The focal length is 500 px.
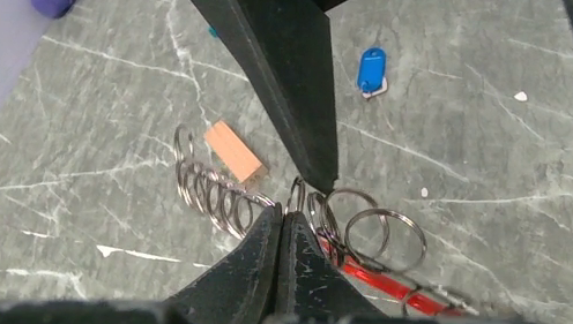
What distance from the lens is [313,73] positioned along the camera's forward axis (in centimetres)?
16.0

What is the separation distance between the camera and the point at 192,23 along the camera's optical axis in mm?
589

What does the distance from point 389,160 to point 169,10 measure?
369 millimetres

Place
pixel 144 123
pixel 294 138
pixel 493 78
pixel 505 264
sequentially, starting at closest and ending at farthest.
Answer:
pixel 294 138
pixel 505 264
pixel 493 78
pixel 144 123

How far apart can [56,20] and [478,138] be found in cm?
61.5

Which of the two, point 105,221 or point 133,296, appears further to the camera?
point 105,221

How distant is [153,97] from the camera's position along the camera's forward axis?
21.79 inches

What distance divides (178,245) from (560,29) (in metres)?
0.37

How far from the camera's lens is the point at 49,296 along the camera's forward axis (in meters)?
0.47

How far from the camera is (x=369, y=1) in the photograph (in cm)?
49.1

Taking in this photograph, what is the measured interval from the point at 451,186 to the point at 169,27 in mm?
398

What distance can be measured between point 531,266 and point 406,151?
127 millimetres

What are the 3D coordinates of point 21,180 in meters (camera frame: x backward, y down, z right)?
(-0.576, 0.021, -0.300)

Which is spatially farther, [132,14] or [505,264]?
[132,14]

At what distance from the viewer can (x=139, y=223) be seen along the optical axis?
473 millimetres

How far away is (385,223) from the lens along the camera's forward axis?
37.4cm

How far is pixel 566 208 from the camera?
325mm

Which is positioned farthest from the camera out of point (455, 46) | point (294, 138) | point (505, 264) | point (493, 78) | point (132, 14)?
point (132, 14)

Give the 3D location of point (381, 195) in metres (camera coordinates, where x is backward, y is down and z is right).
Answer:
(-0.385, 0.026, 0.074)

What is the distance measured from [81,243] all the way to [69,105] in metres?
0.20

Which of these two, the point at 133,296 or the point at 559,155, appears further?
the point at 133,296

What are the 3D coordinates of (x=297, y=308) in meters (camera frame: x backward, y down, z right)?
(-0.078, 0.023, 0.002)

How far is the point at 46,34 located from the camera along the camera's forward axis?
71.3 cm
